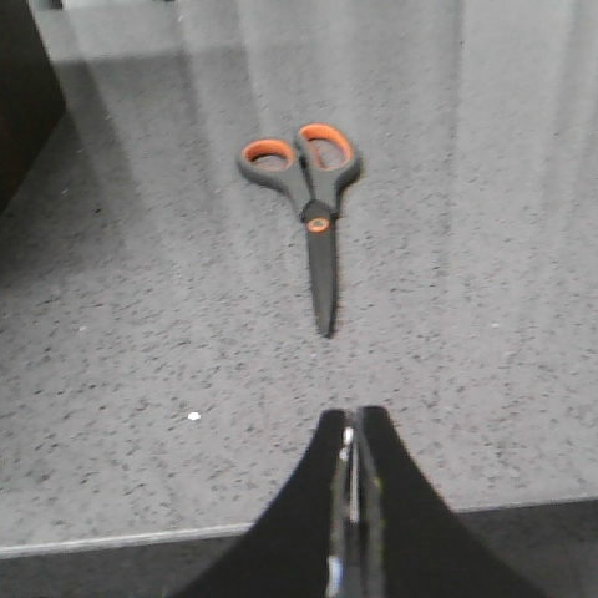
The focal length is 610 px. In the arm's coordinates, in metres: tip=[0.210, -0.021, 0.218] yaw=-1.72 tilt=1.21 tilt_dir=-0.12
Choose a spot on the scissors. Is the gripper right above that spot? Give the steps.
Scissors: pixel (313, 186)
Spot straight below the gripper: below the image
Gap right in the image ≈ -0.030 m
Gap up in the image ≈ 0.258 m
Image right, in the arm's axes = (cos(yaw), sin(yaw)) = (cos(-1.72), sin(-1.72)) = (-0.149, -0.989)
Image up, in the arm's axes = (-sin(yaw), cos(yaw)) = (0.989, -0.149)
Move = gap right × image right + gap up × image up = -0.030 × (-0.149, -0.989) + 0.258 × (0.989, -0.149) = (0.260, -0.009) m
New position = tip + move = (0.210, -0.021) + (0.260, -0.009) = (0.470, -0.030) m
Distance to move = √(0.260² + (-0.009)²) = 0.260 m
Lined up (within 0.02 m)? 0.260 ≥ 0.02, so no
